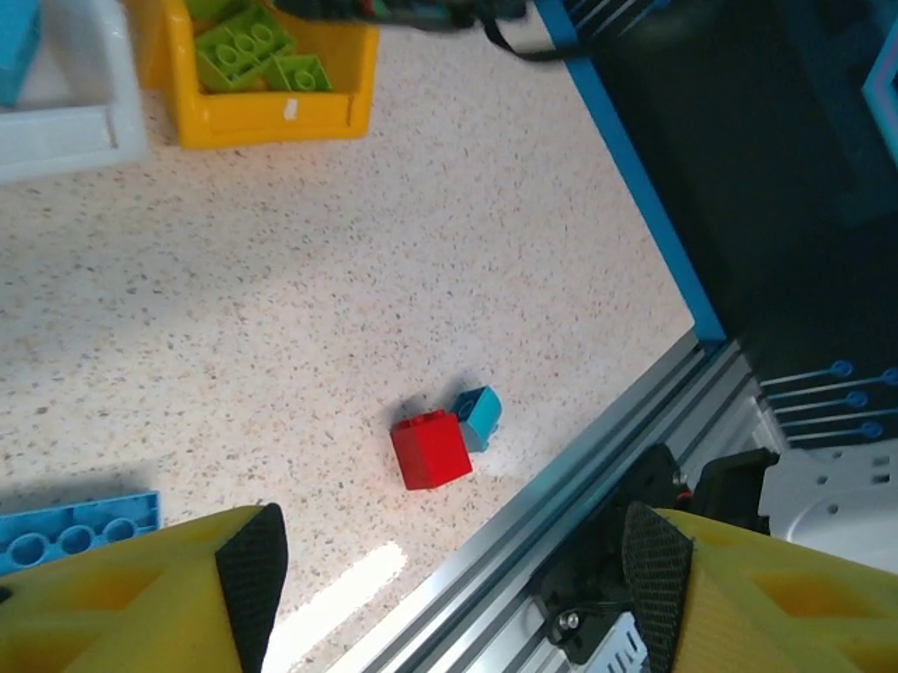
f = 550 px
Operator: From the camera's perspective, does the hand sit right or left of the red lego at <431, 450>?
[1] right
[2] left
Robot: 1
Operator: quick depth q: does the small blue lego at <479, 414> need to go farther from the cam or closer to the cam to get to the flat blue lego at <77, 527>?
[1] farther
[2] closer
Robot: 2
Operator: With the red lego at <431, 450> as reference, select right or left: where is the flat blue lego at <77, 527> in the image?
[1] right
[2] left
Robot: 2
Operator: In the image, to move the small blue lego at <479, 414> to the flat blue lego at <77, 527>, is the direction down or up?
[1] up
[2] down
Robot: 2
